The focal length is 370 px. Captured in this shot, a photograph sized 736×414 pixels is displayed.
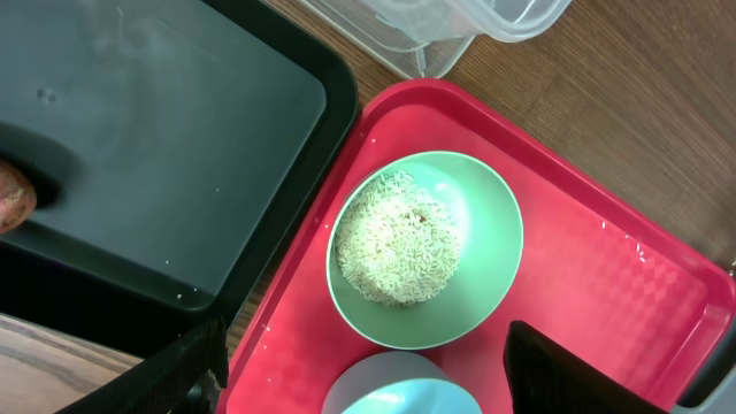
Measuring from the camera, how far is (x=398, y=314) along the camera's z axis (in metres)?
0.246

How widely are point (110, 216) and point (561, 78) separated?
29.8cm

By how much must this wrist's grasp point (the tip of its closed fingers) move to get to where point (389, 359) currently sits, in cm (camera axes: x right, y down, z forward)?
(1.5, 7.1, 16.4)

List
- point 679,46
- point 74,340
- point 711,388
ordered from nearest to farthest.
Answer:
point 74,340 → point 679,46 → point 711,388

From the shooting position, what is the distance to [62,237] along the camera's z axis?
0.205m

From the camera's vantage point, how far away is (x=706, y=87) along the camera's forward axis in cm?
28.9

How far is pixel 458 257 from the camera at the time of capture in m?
0.259

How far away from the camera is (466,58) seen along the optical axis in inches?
9.27

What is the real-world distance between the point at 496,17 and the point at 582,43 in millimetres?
169

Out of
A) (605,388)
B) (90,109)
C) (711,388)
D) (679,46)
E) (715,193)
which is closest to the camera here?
(605,388)

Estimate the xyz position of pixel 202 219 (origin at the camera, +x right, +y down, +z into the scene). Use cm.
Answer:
(-9.8, 0.6, 22.0)

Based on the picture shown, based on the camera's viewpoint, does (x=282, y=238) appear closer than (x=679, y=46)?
Yes

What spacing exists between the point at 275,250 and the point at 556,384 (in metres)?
0.163

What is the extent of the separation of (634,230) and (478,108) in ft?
0.597

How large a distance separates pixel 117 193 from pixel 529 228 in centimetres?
27.1

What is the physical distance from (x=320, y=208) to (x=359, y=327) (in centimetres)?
7.4

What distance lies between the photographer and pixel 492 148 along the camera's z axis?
9.94 inches

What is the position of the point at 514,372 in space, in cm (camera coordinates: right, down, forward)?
(3.5, 3.9, 8.9)

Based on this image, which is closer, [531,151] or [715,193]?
[531,151]

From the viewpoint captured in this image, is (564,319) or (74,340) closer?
(74,340)

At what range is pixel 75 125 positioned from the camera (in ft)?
0.631

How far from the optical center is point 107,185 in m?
0.203

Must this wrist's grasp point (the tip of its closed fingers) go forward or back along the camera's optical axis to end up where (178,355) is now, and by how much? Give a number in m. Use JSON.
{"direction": "back", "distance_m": 0.022}

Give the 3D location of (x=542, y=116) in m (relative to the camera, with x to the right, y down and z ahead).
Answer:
(0.121, -0.064, 0.260)

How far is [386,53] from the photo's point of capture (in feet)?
0.720

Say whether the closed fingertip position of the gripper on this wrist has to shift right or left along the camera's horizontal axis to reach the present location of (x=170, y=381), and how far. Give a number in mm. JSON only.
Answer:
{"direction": "left", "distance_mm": 36}

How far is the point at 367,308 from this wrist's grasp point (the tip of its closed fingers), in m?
0.143
